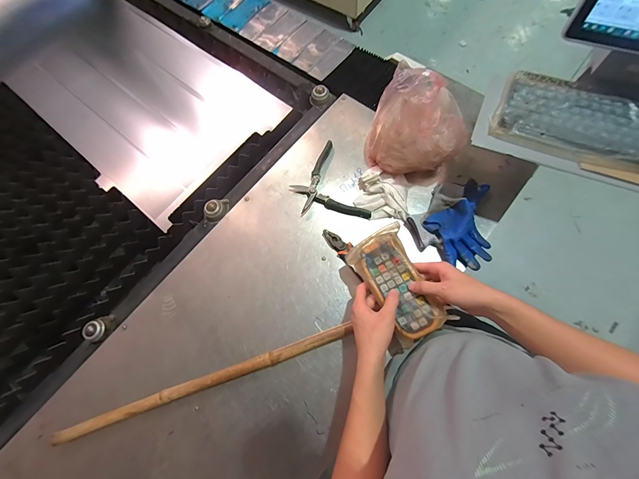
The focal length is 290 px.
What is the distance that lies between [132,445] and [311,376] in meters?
0.368

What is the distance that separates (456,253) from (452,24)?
182.2 cm

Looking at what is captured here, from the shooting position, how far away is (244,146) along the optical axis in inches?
30.19

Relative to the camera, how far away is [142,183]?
2.405 ft

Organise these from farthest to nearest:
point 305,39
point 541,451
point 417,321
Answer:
point 305,39
point 417,321
point 541,451

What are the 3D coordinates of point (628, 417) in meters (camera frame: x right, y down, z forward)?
(0.233, 0.134, 0.221)

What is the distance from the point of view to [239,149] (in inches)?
30.04

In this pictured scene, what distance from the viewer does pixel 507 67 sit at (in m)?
1.687

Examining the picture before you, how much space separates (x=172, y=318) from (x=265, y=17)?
887 millimetres

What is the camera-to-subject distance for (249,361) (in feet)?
1.904

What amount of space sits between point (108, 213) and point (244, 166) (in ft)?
1.158

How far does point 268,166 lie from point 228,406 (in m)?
0.547

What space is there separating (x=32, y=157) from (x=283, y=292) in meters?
0.780

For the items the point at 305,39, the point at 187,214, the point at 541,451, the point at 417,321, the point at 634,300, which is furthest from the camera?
the point at 634,300

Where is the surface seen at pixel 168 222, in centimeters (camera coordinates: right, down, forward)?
(-36.5, -4.1, 70.7)

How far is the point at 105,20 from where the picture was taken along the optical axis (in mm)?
916

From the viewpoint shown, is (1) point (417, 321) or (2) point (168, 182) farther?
(2) point (168, 182)

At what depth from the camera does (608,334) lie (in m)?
1.275

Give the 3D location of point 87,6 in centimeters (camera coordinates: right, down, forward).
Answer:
(-74.3, -74.7, 93.8)

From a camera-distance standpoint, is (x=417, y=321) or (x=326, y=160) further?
(x=326, y=160)

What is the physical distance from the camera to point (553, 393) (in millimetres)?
271

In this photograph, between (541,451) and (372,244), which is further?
(372,244)

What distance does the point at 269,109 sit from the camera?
0.782 metres
